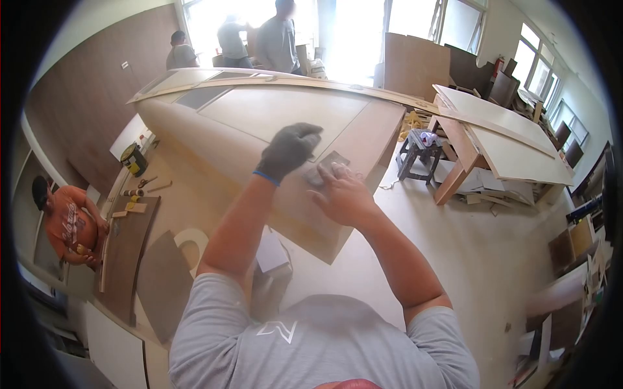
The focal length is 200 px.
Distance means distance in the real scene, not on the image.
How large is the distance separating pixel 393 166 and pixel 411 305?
5.798ft

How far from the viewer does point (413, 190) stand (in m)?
1.768

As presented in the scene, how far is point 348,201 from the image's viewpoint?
0.363 metres

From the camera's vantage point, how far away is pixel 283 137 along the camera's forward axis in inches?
13.65

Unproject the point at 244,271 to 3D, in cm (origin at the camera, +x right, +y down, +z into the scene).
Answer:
(-14.7, 15.4, 37.0)

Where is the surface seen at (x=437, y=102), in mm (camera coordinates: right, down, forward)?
(1115, -862, 1426)

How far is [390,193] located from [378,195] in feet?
0.387

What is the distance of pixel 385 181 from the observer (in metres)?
1.808

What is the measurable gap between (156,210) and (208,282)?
0.908 metres

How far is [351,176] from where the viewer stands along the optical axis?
1.330 feet

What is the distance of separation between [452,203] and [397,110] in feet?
5.117

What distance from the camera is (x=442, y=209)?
1721mm

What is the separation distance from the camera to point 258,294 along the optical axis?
4.427 ft

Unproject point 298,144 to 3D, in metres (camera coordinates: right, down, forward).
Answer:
(-0.032, -0.093, 0.350)

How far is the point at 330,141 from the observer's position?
1.727ft

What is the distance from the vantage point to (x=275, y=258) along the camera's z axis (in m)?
1.198

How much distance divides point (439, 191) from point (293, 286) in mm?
1586
